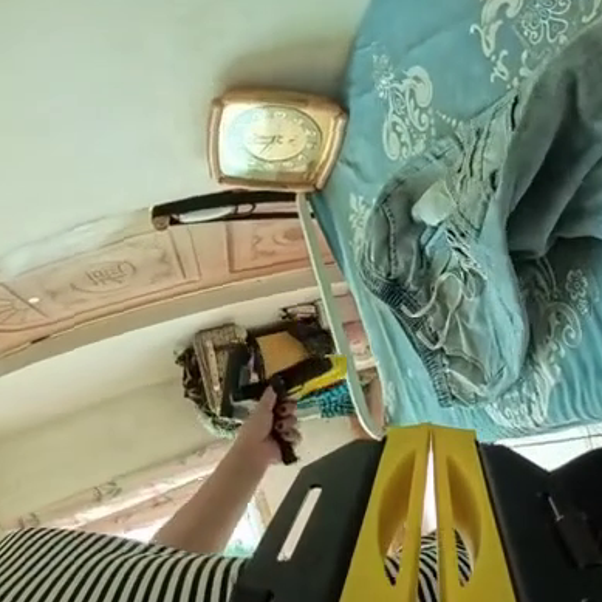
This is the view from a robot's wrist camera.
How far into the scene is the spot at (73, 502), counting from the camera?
2.64 m
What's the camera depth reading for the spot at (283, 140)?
1.10 m
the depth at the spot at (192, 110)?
1.00 m
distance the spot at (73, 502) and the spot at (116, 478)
0.37 m
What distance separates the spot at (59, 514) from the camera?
2.60 m
